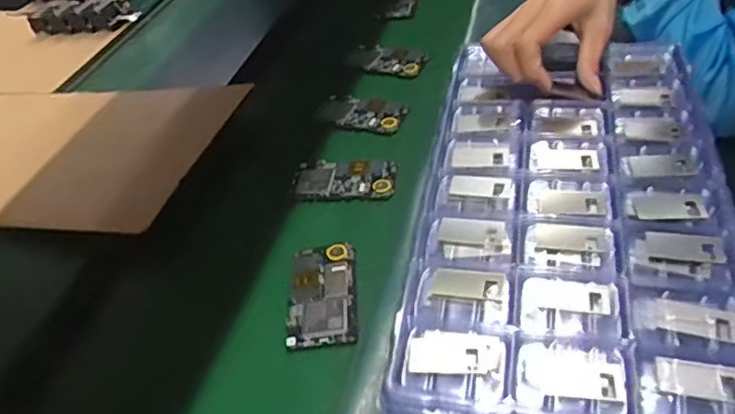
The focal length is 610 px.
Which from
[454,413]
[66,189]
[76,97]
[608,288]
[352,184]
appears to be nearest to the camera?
[454,413]

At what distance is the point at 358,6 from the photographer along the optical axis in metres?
1.03

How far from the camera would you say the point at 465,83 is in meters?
0.56

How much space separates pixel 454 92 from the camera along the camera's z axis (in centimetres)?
55.9

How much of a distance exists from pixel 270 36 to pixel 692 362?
92.1 centimetres

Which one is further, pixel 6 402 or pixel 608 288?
pixel 6 402

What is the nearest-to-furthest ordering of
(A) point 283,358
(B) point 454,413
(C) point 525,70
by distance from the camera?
(B) point 454,413, (C) point 525,70, (A) point 283,358

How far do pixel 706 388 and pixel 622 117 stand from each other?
0.802ft

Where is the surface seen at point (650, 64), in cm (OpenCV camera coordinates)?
(25.7, -12.9, 55.8)

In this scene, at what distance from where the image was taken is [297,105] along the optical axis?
1.10 meters

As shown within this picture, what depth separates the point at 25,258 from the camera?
0.79m

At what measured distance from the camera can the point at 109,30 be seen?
1155mm

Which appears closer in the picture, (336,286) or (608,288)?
(608,288)

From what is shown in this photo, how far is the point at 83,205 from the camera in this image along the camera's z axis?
0.82m

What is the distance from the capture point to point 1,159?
88.4cm

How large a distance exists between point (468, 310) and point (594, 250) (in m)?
0.10

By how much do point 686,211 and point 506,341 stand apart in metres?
0.17

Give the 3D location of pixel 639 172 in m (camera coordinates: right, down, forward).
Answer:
(0.198, -0.025, 0.447)

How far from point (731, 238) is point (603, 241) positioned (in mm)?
77

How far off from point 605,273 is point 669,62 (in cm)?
27.3

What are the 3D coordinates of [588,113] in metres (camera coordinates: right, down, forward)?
(0.182, -0.077, 0.508)

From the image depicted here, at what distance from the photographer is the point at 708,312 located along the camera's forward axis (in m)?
0.36

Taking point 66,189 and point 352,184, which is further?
point 66,189
